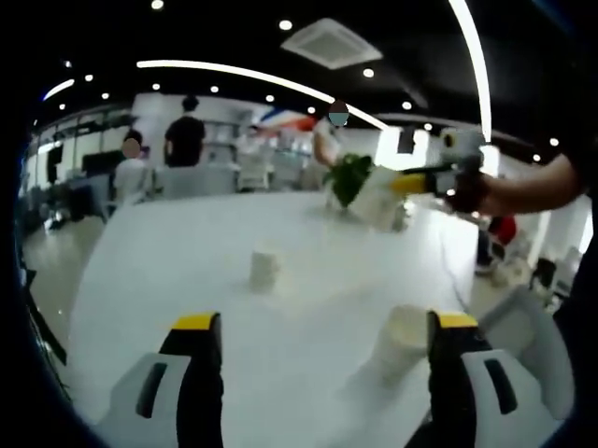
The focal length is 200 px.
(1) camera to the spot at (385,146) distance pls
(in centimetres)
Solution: 518.7 centimetres.
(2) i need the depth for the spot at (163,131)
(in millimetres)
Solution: 2960 millimetres.
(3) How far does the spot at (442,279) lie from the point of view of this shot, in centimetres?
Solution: 49.0 centimetres.
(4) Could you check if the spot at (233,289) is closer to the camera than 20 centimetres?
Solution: No.
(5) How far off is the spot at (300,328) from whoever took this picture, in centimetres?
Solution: 28.8 centimetres.
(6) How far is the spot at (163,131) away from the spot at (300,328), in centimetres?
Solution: 495.9 centimetres.
